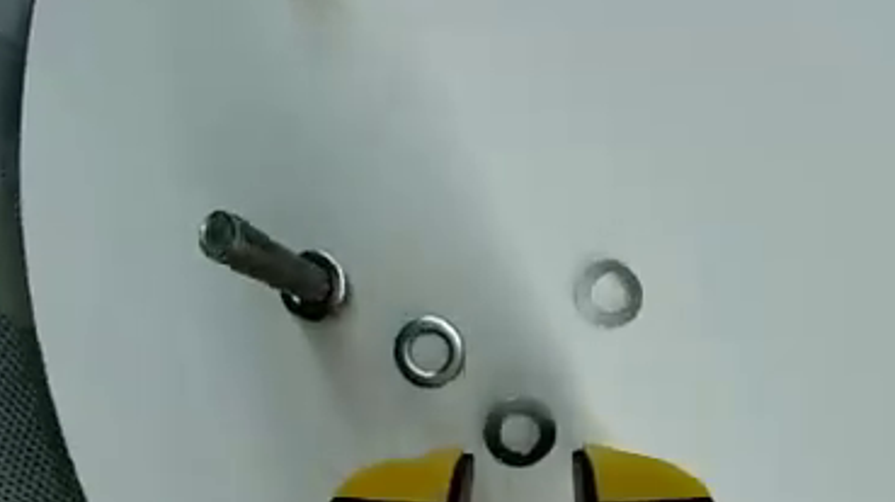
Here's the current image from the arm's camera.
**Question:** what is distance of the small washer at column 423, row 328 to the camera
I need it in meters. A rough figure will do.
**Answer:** 0.14 meters

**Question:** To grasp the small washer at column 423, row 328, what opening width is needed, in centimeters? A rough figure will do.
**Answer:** 2 centimeters

